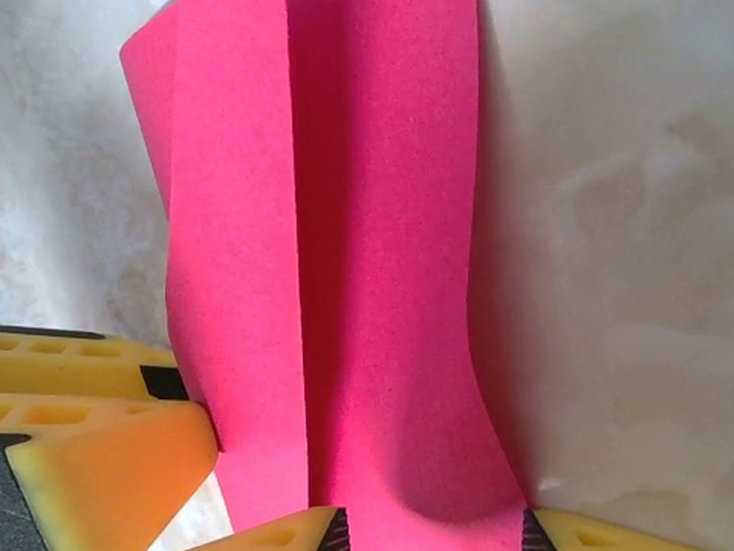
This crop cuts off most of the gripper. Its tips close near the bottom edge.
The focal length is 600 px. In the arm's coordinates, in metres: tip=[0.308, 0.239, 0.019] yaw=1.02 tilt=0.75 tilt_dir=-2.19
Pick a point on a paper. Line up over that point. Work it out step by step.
Paper: at (405, 450)
Going straight down, the gripper lands at: (456, 521)
Gap right in the picture ≈ -0.010 m
Gap up in the picture ≈ 0.009 m
Picture right, in the arm's axes = (cos(yaw), sin(yaw)) = (cos(1.02), sin(1.02)) = (0.523, 0.852)
Picture up, in the arm's axes = (-sin(yaw), cos(yaw)) = (-0.852, 0.523)
Move = gap right × picture right + gap up × picture up = -0.010 × (0.523, 0.852) + 0.009 × (-0.852, 0.523) = (-0.013, -0.004) m
Goal = tip + move = (0.308, 0.239) + (-0.013, -0.004) = (0.295, 0.235) m
Length of the move = √((-0.013)² + (-0.004)²) = 0.014 m
Lined up before moving (within 0.02 m)? 0.014 < 0.02, so yes
